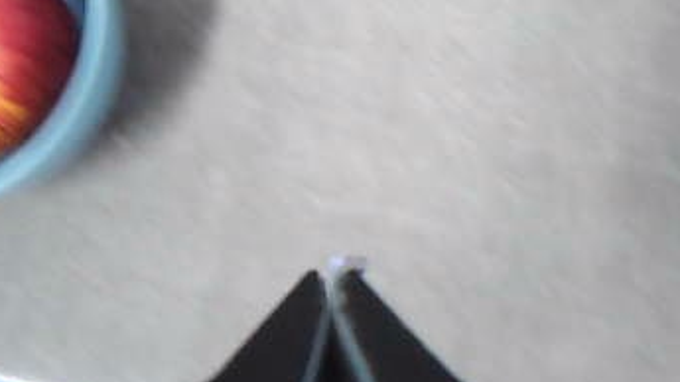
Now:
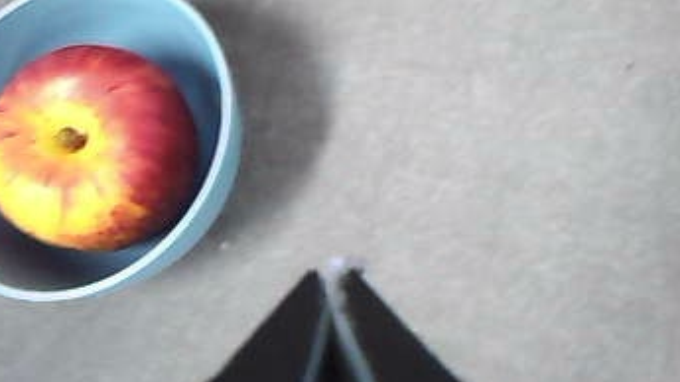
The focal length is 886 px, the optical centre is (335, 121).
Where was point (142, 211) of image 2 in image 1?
[21, 110]
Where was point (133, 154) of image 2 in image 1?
[3, 51]
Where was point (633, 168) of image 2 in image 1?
[527, 21]
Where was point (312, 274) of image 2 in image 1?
on the gripper
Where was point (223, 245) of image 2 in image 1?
[118, 139]
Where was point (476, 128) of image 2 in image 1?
out of view
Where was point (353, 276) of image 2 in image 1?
on the gripper
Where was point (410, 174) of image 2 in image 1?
[305, 48]
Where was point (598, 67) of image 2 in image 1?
out of view
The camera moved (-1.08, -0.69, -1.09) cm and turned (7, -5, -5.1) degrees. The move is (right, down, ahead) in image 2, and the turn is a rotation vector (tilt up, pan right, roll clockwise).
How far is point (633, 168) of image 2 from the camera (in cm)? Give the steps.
Same point in image 1: (527, 21)
Lens distortion: small
Corrected for the turn = (527, 21) rotated by (-7, 5, 5.1) degrees = (612, 150)
Disparity in x = 612 − 633 = -21 px
Pixels from centre = 612 − 335 = 277 px
Depth = (focal length × move right − pixels from centre × move ahead) ÷ disparity = (886 × (-1.08) − 277 × (-1.09)) ÷ (-21) = (-956.88 − (-301.93)) ÷ (-21) = -654.95 ÷ (-21) = 31.2 cm
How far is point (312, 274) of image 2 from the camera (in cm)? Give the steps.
Same point in image 1: it moves with the camera, so can't triangulate
Depth by eye ≈ 12.3 cm
